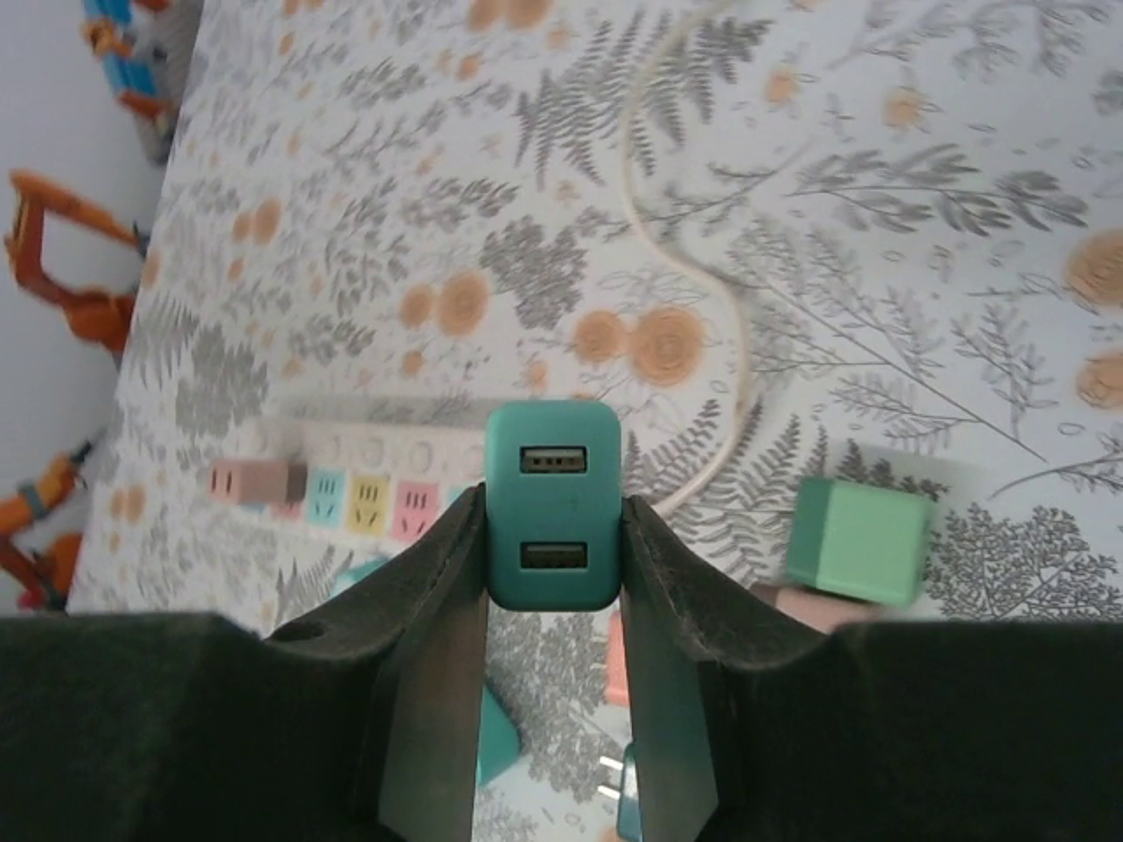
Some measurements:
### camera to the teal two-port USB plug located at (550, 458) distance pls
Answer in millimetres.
Close to 130 mm.

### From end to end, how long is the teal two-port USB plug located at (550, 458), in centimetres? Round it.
My estimate is 4 cm.

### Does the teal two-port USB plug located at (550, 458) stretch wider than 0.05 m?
no

